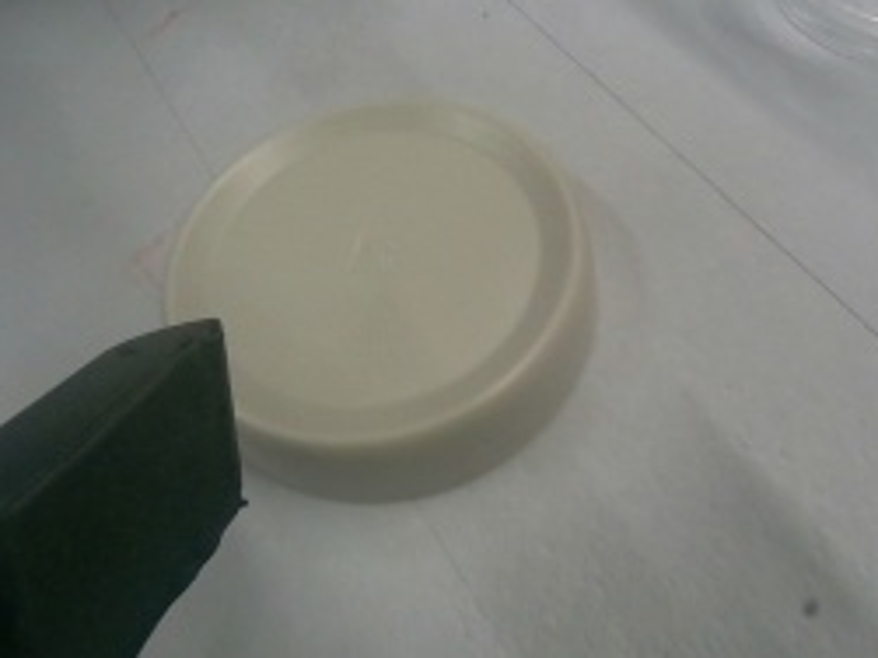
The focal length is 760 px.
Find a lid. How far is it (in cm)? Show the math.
Position in the image: (386, 260)
Endpoints: (300, 127), (488, 468)
Span in pixels = √((488 - 300)² + (468 - 127)²) = 389 px
True span ≈ 8.2 cm
Distance = focal length × true span / span in pixels = 760 × 8.2 / 389 = 16.0 cm
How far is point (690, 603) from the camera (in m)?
0.128
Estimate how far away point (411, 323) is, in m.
0.139
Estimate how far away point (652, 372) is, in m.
0.151
